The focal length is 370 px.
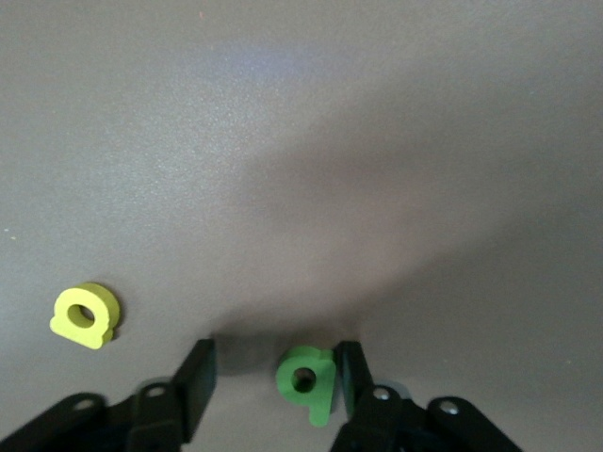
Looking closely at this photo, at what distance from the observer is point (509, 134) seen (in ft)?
0.429

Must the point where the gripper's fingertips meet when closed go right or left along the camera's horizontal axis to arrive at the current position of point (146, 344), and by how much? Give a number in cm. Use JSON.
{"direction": "left", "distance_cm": 5.9}

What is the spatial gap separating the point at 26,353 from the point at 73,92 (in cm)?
12.0

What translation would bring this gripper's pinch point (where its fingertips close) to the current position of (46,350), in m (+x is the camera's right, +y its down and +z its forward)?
(-0.107, -0.003, 0.001)

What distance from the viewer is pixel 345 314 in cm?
14.9

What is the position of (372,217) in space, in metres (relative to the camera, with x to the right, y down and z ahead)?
(0.026, -0.004, 0.141)

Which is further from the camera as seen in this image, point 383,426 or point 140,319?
point 140,319

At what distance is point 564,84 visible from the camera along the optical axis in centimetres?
12.6

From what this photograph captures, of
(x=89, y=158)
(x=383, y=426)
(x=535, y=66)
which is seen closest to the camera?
(x=383, y=426)

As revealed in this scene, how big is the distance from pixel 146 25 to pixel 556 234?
172mm

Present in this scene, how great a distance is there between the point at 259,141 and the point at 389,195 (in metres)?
0.053

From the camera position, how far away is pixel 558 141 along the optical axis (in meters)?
0.130

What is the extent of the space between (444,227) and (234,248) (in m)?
0.083

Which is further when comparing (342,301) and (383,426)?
(342,301)

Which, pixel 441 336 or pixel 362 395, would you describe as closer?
pixel 362 395

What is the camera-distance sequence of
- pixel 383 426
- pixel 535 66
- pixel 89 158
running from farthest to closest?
pixel 89 158, pixel 535 66, pixel 383 426

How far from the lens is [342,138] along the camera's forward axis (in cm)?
13.6

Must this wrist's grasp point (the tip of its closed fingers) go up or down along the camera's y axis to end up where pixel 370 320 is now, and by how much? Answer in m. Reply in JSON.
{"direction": "up", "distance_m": 0.022}

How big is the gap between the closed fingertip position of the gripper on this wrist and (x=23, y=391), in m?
0.123

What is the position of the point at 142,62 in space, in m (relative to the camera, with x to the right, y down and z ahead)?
(-0.061, -0.062, 0.137)

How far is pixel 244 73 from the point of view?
0.441ft

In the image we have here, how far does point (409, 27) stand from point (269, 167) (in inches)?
2.75

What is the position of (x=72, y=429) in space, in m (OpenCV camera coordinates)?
(-0.061, 0.053, 0.095)

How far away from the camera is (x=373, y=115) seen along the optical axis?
133 millimetres

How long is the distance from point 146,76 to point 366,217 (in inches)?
3.91

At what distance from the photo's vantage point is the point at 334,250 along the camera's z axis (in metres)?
0.144

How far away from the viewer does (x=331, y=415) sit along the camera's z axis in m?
0.159
